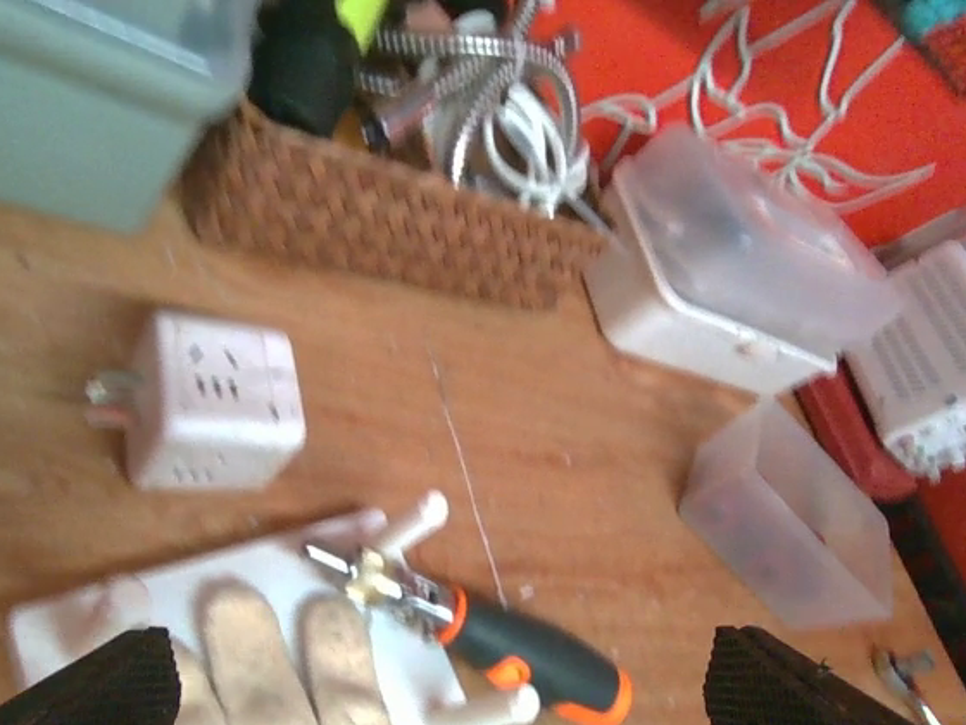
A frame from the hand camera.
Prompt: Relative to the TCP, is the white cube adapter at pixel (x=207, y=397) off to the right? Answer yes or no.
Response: No.

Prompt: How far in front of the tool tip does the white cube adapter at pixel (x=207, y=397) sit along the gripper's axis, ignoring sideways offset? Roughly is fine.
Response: About 16 cm along the axis.

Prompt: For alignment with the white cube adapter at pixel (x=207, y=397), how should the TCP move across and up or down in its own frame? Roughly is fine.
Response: Move the gripper 9 cm to the left and 3 cm down.

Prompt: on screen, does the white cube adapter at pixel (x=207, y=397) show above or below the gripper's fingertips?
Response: In the photo, the white cube adapter at pixel (x=207, y=397) is above the gripper's fingertips.

